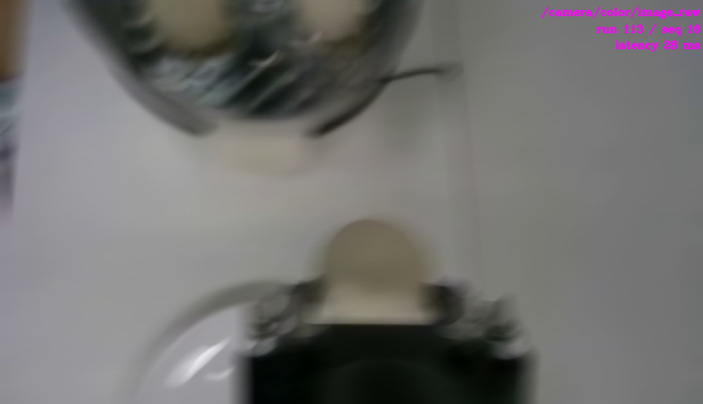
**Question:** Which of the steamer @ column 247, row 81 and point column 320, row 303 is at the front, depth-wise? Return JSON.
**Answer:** {"value": "point column 320, row 303"}

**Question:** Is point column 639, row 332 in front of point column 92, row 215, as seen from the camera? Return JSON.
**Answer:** {"value": true}

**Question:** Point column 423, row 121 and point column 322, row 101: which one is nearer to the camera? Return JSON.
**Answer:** {"value": "point column 322, row 101"}

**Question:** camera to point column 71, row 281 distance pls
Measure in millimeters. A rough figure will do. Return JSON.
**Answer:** {"value_mm": 428}

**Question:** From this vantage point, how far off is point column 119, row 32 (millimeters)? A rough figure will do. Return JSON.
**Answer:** {"value_mm": 344}

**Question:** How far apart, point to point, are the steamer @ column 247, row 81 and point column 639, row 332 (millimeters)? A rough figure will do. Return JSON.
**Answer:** {"value_mm": 422}

